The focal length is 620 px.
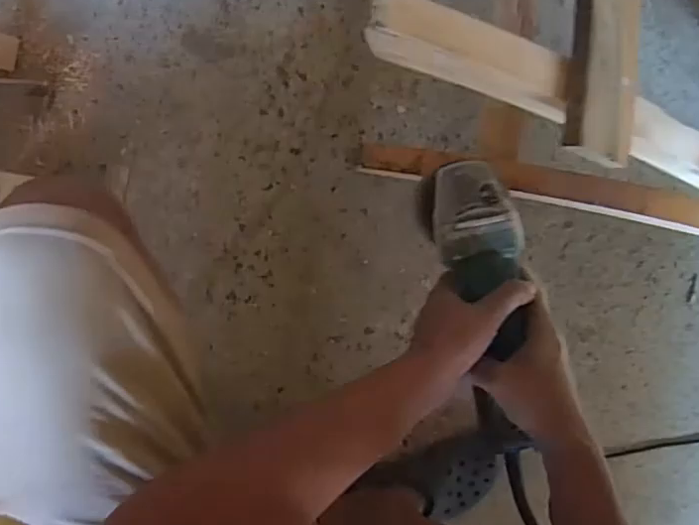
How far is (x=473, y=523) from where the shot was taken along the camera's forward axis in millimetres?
758

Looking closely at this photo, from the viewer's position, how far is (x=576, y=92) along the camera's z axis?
0.359 metres

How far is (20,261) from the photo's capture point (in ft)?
1.076

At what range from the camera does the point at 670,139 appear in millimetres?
427

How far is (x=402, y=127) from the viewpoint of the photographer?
0.738 metres

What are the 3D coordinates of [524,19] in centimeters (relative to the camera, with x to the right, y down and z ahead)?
(20.8, -27.6, 65.3)

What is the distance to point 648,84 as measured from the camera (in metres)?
0.779

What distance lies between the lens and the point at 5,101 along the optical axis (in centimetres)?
61.7

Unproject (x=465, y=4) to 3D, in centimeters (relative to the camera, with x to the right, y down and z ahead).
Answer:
(16.2, -33.9, 75.9)

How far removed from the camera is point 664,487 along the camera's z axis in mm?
861

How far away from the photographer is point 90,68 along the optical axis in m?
0.667
